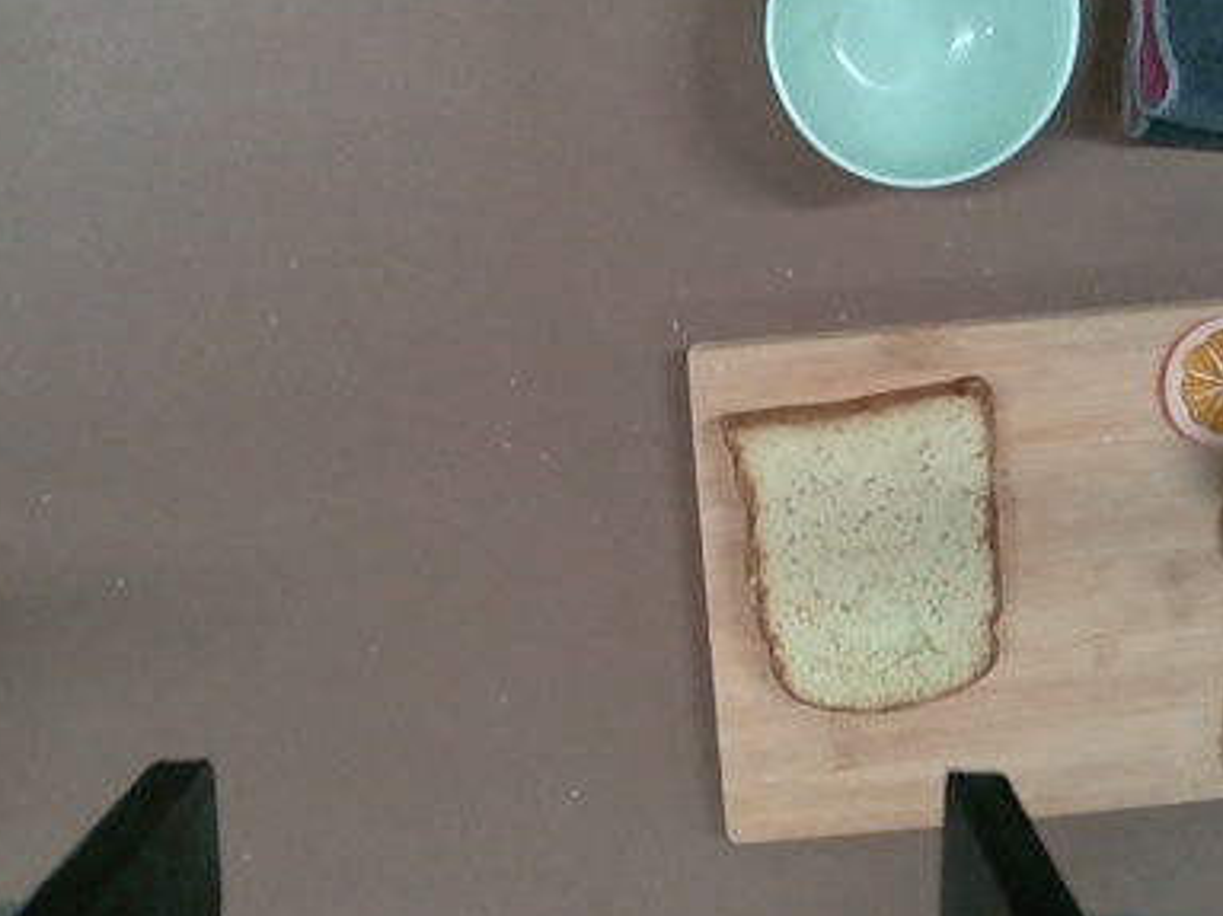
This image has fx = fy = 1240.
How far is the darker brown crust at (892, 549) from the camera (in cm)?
53.6
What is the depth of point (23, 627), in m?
0.566
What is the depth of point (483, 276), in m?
0.539
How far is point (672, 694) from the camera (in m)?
0.578
